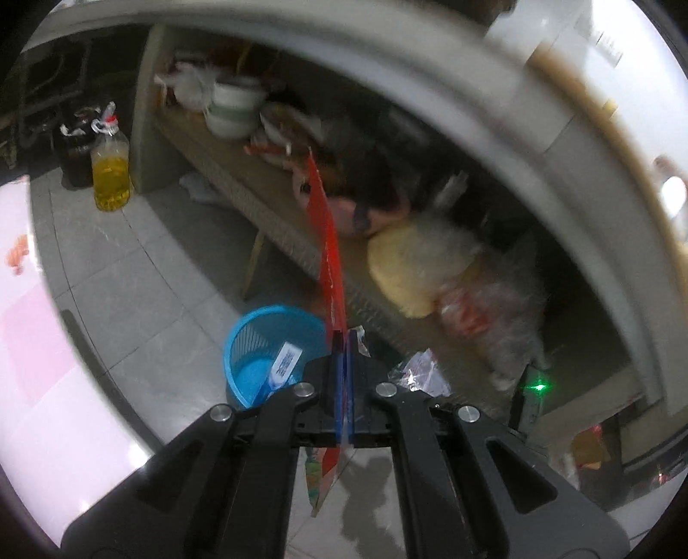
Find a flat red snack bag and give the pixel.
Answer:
[330,254]

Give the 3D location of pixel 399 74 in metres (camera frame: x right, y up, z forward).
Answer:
(0.060, 0.227, 0.234)

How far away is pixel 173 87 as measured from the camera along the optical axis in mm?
526

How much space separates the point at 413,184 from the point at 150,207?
0.915 meters

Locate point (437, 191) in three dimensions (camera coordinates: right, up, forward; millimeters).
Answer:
(251, 229, 675)

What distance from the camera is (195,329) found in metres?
0.619

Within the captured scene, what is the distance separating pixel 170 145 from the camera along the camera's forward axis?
2.418 ft

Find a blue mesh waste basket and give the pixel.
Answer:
[267,357]

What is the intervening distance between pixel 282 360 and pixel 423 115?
53.3cm

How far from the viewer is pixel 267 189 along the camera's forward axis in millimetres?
529

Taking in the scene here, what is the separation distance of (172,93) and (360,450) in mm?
1199

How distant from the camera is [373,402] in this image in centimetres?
7.6

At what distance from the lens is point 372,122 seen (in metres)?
0.650

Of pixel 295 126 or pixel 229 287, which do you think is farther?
pixel 229 287

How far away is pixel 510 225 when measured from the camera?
60.9cm

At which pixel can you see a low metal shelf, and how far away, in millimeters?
(241, 181), 510 millimeters

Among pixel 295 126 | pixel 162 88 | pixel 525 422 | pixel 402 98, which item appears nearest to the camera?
pixel 525 422

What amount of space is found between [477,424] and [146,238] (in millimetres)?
958

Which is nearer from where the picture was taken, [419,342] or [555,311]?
[419,342]

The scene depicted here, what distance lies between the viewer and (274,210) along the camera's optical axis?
498 millimetres
